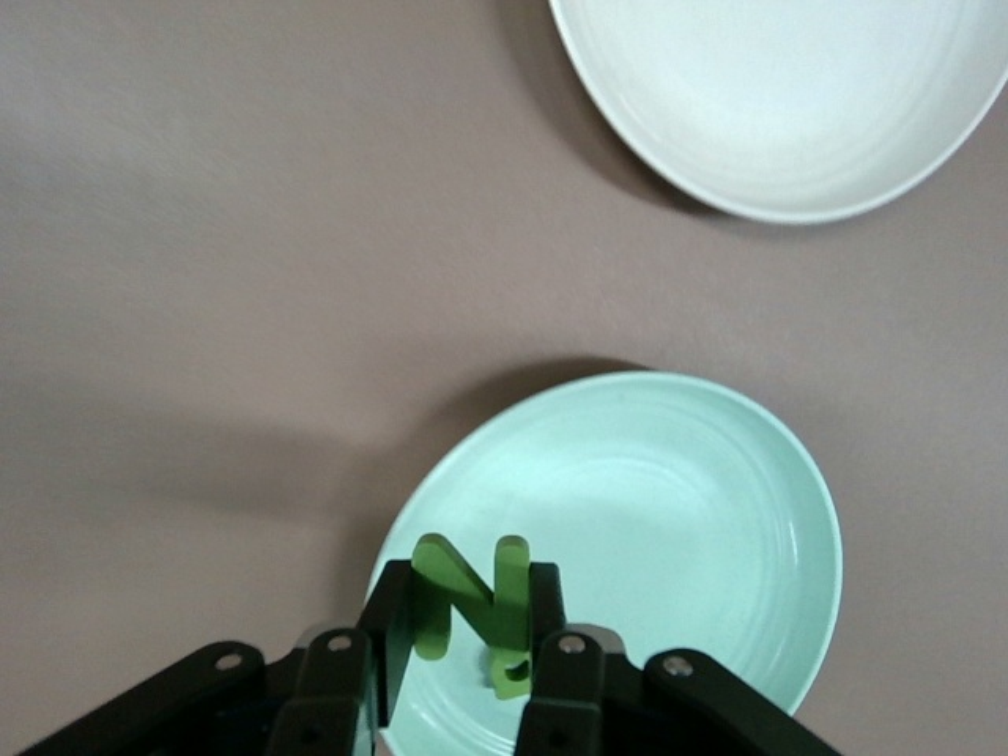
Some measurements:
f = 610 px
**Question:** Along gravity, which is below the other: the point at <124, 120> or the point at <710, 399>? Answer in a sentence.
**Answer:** The one that's lower is the point at <124, 120>.

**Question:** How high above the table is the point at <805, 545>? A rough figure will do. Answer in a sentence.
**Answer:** Measured up from the table, the point at <805, 545> is at 0.02 m.

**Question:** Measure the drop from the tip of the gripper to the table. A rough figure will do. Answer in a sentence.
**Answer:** To bring its tips level with the table, the hand must descend 0.08 m.

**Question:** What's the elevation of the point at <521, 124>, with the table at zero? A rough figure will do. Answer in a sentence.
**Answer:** Relative to the table, the height of the point at <521, 124> is 0.00 m.

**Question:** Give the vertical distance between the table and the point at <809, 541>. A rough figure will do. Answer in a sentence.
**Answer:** Measured up from the table, the point at <809, 541> is at 0.02 m.

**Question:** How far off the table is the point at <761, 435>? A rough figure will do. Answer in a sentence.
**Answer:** Measured up from the table, the point at <761, 435> is at 0.02 m.

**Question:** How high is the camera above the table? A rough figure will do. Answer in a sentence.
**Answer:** The camera is 0.23 m above the table.

